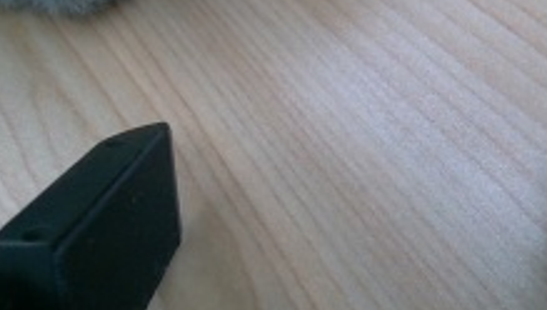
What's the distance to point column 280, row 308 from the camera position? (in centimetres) 10 centimetres
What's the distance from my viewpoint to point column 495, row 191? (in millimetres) 102 millimetres
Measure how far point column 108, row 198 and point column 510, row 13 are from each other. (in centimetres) 9 centimetres
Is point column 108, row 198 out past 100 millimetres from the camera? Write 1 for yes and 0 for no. 0
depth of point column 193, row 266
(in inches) 4 inches
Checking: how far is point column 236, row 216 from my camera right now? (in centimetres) 11 centimetres
